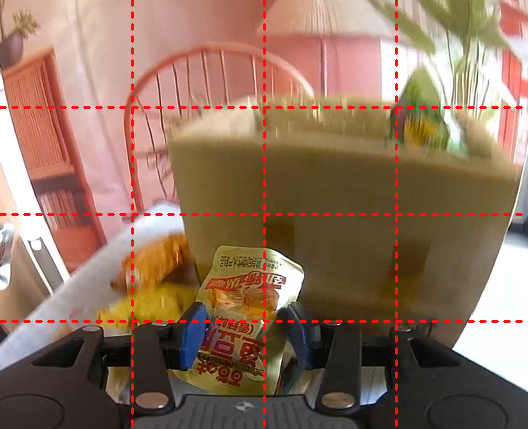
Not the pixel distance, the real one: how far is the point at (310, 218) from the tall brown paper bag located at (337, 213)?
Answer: Measured in 3D, the distance from the point at (310, 218) to the tall brown paper bag located at (337, 213) is 2.3 cm.
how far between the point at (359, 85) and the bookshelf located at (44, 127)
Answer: Between the point at (359, 85) and the bookshelf located at (44, 127), the distance is 69.0 cm.
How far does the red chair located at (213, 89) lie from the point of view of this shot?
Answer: The image puts the red chair located at (213, 89) at a depth of 55.9 cm.
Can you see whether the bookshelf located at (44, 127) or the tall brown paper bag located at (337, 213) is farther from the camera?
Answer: Of the bookshelf located at (44, 127) and the tall brown paper bag located at (337, 213), the one with the larger depth is the bookshelf.
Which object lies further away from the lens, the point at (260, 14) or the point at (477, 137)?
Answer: In terms of distance to the camera, between the point at (260, 14) and the point at (477, 137) the larger belongs to the point at (260, 14).
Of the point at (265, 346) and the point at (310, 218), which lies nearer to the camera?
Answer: For the point at (265, 346) versus the point at (310, 218), closer to the camera is the point at (265, 346).
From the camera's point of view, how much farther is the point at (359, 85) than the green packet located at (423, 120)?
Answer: Along the optical axis, the point at (359, 85) is offset behind the green packet located at (423, 120) by 28.6 cm.
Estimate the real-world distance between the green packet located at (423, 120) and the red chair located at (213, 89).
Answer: A string stretched from the green packet located at (423, 120) to the red chair located at (213, 89) would measure 41.6 cm.
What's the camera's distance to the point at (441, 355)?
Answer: Along the camera's viewing axis, the point at (441, 355) is 6.8 cm out.
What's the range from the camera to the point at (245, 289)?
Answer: From the lens, the point at (245, 289) is about 15.2 cm away.
